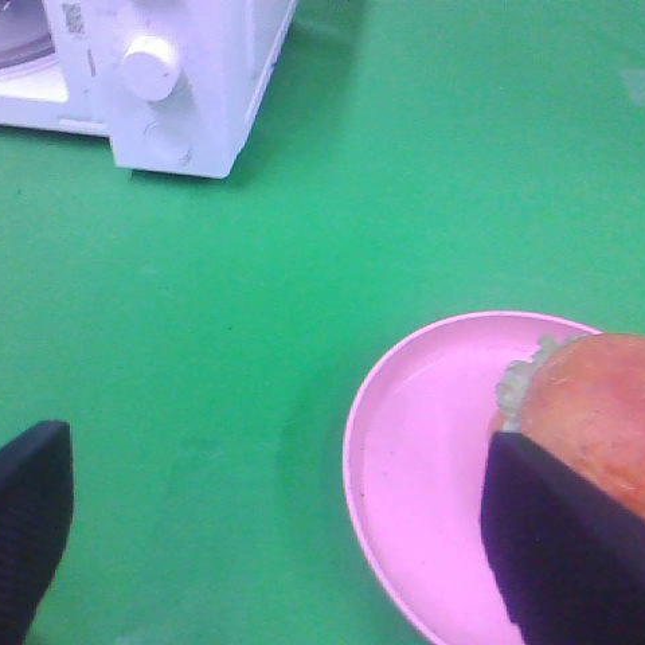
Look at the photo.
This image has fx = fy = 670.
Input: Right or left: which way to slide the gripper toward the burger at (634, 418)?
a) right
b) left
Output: a
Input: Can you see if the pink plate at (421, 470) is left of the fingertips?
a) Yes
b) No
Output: b
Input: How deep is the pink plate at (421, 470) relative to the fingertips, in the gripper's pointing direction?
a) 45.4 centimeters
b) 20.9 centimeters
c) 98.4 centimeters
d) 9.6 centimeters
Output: b
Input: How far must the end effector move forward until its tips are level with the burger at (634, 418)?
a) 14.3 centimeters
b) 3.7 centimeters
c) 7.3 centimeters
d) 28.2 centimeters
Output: a
